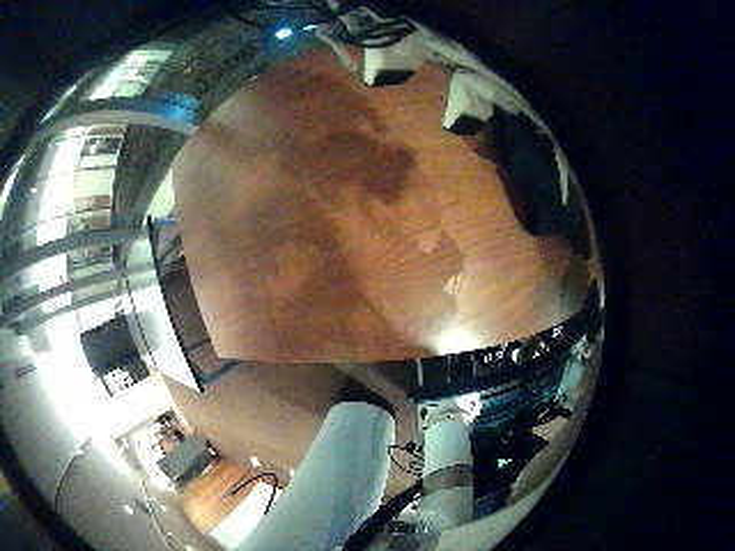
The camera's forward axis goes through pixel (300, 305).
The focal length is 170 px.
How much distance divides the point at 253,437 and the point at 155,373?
461.8 centimetres

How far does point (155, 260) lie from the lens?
0.540 m

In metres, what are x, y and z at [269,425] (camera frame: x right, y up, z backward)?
(-0.348, -1.449, -1.791)

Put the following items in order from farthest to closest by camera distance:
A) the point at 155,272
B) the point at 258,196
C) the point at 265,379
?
the point at 265,379 → the point at 155,272 → the point at 258,196

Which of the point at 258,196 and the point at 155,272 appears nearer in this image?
the point at 258,196

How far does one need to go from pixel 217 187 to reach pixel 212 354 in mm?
2020

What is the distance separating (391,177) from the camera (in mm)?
160

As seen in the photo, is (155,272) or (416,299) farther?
(155,272)

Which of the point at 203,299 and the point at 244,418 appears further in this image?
the point at 244,418

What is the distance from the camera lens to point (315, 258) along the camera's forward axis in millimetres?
235

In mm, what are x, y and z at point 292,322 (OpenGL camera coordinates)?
(-10, -28, -283)

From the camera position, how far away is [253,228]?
0.270 m

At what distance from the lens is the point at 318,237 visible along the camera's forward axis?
22.5cm

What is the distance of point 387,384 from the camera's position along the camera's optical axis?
98.7cm

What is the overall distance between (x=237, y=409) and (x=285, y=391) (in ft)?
3.702

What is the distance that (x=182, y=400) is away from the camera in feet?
11.446

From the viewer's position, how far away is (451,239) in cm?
14.9

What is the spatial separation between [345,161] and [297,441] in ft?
7.524

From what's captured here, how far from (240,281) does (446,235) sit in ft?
1.081

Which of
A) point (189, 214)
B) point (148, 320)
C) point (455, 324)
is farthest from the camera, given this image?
point (148, 320)

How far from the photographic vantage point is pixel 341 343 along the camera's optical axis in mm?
252

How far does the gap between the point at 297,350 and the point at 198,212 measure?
14.49 inches

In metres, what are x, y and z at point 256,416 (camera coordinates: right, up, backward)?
(-0.528, -1.377, -1.865)
